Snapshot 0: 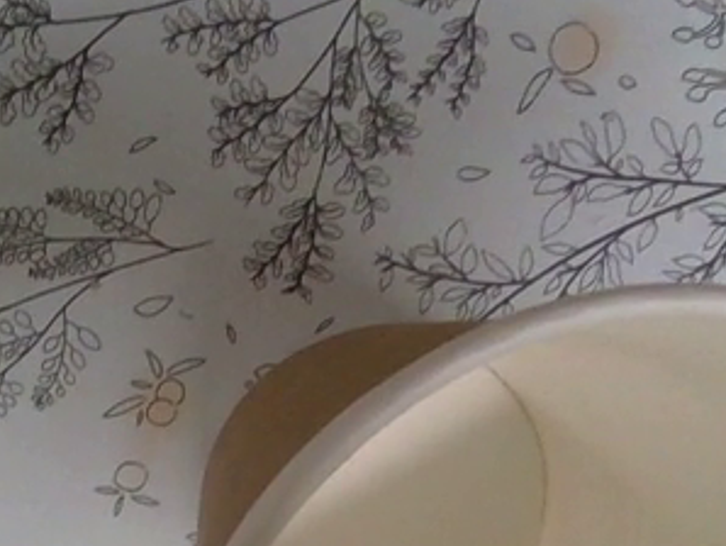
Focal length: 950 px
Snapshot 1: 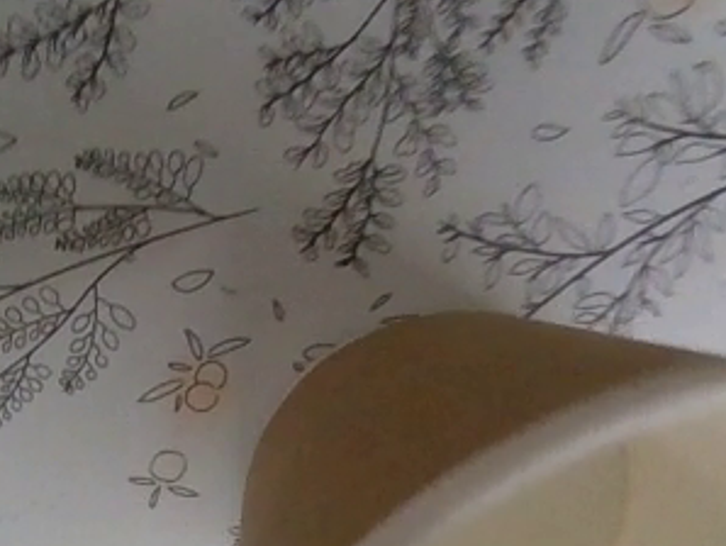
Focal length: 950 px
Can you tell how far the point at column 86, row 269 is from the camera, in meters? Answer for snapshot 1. 0.144 metres
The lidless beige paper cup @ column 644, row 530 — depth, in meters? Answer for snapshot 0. 0.146 metres
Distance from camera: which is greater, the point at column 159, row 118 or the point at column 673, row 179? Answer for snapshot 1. the point at column 673, row 179
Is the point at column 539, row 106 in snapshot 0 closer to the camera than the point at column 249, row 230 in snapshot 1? no
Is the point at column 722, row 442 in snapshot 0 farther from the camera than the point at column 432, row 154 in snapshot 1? no
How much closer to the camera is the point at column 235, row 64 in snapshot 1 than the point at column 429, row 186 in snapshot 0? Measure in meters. 0.028 metres
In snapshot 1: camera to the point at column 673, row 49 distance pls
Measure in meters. 0.164 metres
